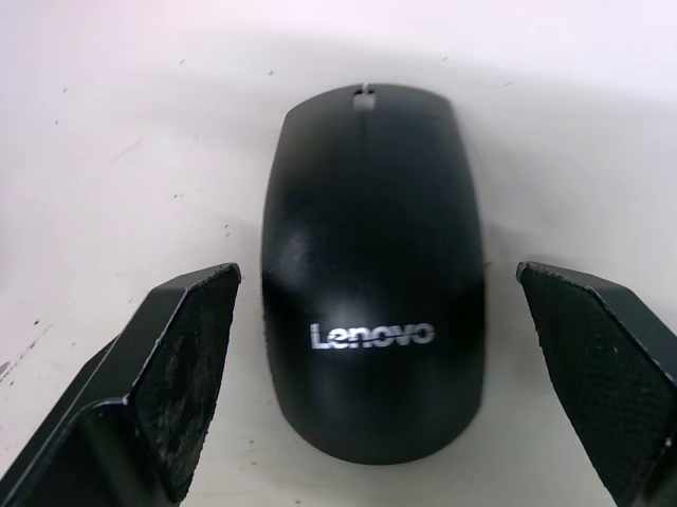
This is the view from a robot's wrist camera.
* **the mouse cover at (373, 275) depth (from camera):** 94 millimetres
* **distance from camera to the surface at (394, 282):** 94 millimetres
* **z offset the surface at (280, 319) from the surface at (574, 382):** 21 millimetres
* **the surface at (361, 266) depth (from camera):** 96 millimetres
* **the surface at (399, 336) distance to camera:** 91 millimetres
* **proximity winner the surface at (205, 417) vs the surface at (318, 97):** The surface at (205, 417)
